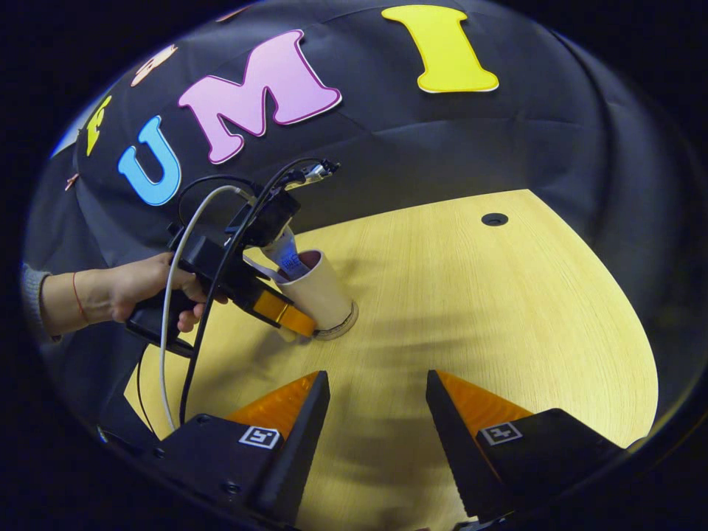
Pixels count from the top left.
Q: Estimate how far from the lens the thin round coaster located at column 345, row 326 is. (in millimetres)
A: 315 millimetres
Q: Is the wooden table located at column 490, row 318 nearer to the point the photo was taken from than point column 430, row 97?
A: Yes
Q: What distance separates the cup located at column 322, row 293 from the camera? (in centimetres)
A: 29.3 centimetres
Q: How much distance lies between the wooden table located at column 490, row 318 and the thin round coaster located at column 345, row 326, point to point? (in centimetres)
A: 18.9 centimetres
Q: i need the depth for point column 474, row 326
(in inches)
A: 9.6 inches
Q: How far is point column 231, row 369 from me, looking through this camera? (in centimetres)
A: 32.6 centimetres
